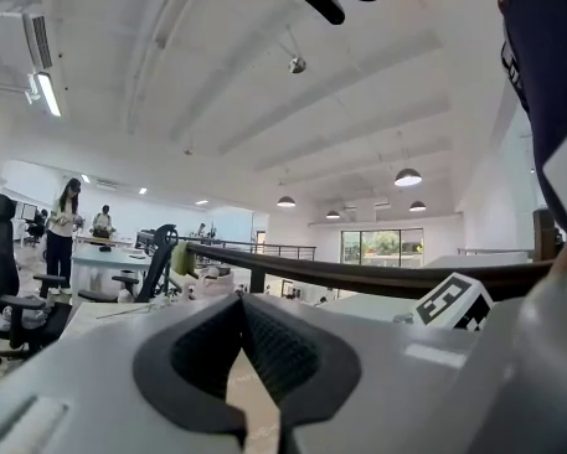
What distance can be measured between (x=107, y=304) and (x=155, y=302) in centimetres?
24.4

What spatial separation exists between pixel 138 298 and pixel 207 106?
11.727ft

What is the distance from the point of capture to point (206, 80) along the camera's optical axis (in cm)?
243.1

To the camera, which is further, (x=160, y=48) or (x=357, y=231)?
(x=357, y=231)

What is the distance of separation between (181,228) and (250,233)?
2183 mm

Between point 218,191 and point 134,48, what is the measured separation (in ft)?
13.92

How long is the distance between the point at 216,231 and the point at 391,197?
20.100ft

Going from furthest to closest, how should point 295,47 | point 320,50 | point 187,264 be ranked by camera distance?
point 320,50, point 295,47, point 187,264

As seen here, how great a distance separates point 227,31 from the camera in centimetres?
162.7

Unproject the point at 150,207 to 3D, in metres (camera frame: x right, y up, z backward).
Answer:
(-4.027, 0.517, -4.795)

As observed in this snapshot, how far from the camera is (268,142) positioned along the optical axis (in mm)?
4603

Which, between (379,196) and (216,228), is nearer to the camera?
(216,228)

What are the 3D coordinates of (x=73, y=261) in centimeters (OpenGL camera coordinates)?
(-171.2, -36.1, -97.5)

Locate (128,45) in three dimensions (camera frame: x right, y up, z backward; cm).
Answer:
(-198.9, 248.3, -126.8)

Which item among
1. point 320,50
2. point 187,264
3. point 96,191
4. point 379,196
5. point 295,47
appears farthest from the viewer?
point 379,196

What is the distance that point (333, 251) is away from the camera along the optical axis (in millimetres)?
6567

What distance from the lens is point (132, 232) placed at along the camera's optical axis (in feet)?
14.79

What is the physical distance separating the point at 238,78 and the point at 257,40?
791mm

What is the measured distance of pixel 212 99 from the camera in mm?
2856

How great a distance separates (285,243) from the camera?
603.9 cm

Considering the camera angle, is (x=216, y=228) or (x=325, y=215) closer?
(x=216, y=228)

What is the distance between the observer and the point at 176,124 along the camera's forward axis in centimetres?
353.1

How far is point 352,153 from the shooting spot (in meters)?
4.95
